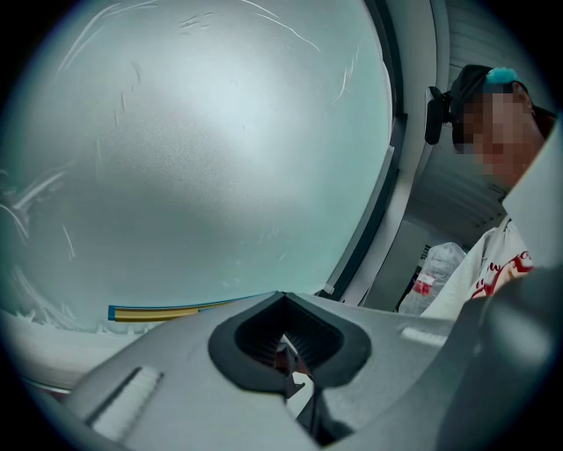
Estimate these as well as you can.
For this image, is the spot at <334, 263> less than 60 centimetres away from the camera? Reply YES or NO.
NO
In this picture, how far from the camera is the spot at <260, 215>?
about 20.1 centimetres
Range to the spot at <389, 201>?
about 154.0 centimetres
